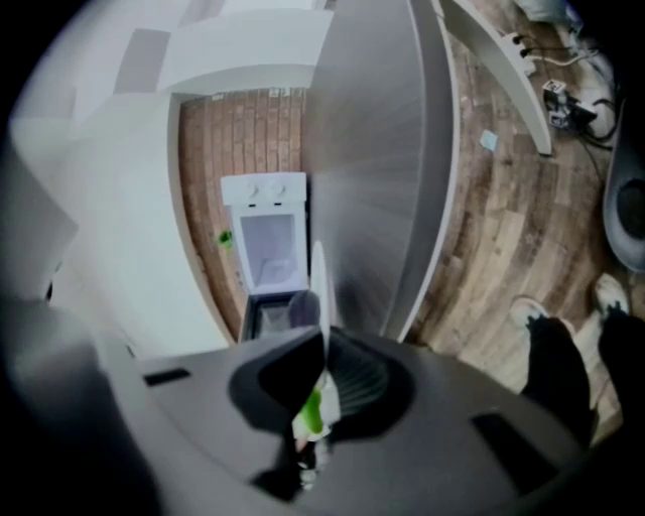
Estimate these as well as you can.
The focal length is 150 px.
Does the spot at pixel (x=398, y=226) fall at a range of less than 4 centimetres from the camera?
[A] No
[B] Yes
[A] No
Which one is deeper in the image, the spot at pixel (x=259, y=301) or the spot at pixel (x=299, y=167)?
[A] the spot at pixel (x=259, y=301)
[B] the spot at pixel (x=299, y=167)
[B] the spot at pixel (x=299, y=167)
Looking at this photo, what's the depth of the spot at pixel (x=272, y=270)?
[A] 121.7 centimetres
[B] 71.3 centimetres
[B] 71.3 centimetres
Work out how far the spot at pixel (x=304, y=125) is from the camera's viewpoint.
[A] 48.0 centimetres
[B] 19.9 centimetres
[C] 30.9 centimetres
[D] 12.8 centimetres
[A] 48.0 centimetres
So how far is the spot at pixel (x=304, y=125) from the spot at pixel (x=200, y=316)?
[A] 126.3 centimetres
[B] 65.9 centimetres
[A] 126.3 centimetres
